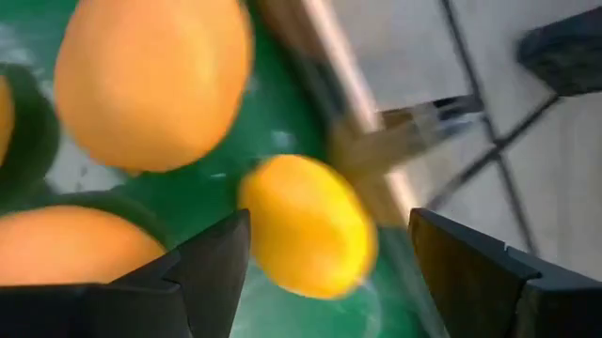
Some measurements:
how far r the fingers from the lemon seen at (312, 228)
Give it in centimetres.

1.0 centimetres

